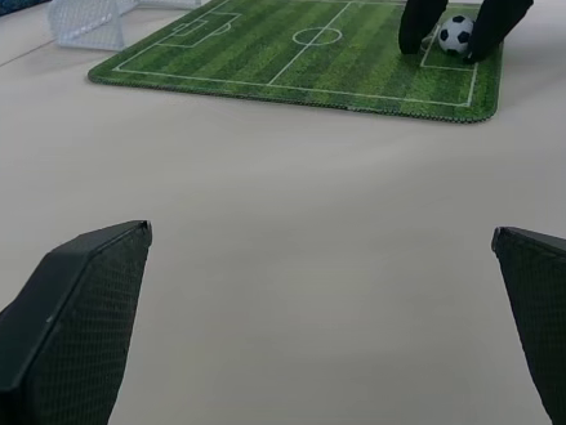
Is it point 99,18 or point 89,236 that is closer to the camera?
point 89,236

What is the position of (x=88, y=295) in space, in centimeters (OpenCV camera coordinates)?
(-2.7, 1.2, 7.1)

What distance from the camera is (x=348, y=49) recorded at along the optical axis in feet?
1.029

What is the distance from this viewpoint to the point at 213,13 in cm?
38.8

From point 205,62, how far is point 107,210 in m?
0.148

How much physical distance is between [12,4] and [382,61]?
0.326m

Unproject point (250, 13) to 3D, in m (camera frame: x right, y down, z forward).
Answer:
(-0.024, -0.151, 0.384)

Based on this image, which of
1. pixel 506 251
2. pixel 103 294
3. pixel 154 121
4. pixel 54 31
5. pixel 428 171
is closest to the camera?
pixel 103 294

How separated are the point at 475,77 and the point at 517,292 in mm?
205

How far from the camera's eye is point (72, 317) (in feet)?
0.218

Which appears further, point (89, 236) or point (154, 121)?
point (154, 121)

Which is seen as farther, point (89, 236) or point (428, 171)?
point (428, 171)

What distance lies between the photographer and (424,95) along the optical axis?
0.255 metres

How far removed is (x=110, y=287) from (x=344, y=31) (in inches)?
11.87

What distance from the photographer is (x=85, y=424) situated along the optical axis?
0.070m

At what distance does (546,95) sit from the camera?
9.82 inches

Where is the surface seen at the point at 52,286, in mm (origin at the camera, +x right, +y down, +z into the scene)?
(-31, 10, 69)

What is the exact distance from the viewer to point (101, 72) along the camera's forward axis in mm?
306

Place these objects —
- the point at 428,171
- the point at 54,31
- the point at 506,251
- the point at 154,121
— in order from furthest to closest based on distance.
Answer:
the point at 54,31, the point at 154,121, the point at 428,171, the point at 506,251

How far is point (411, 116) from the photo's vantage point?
24.0cm

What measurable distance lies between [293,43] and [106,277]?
27.9 centimetres

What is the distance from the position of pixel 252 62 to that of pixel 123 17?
0.532 ft

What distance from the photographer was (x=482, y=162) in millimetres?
204
